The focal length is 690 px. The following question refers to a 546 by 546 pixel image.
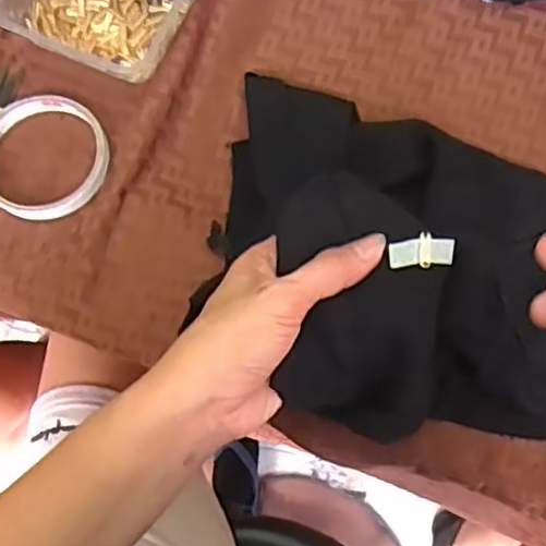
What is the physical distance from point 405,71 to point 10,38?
277mm

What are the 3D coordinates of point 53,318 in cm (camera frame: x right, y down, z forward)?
(-14.1, 3.0, 44.5)

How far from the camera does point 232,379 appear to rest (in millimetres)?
314

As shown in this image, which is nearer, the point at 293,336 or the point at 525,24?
the point at 293,336

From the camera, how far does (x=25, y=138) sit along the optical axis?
47.3 centimetres

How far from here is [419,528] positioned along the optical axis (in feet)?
3.238

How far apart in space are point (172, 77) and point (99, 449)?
274 millimetres

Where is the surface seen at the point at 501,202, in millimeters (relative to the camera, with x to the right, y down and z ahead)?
(144, -44, 437)

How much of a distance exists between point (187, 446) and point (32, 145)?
10.13 inches

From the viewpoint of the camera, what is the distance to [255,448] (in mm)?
1053

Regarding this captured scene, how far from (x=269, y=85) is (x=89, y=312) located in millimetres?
191

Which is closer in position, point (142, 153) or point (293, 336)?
point (293, 336)

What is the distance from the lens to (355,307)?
0.341 metres

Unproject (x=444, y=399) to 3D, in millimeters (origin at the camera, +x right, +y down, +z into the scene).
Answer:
(107, 79, 427)

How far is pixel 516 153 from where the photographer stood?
46.7 cm

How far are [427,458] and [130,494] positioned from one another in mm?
196

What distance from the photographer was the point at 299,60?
496mm

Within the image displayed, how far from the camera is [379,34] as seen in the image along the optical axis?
1.630 ft

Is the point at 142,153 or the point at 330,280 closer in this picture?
the point at 330,280

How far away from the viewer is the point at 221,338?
31.3 cm

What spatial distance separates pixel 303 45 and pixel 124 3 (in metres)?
0.128
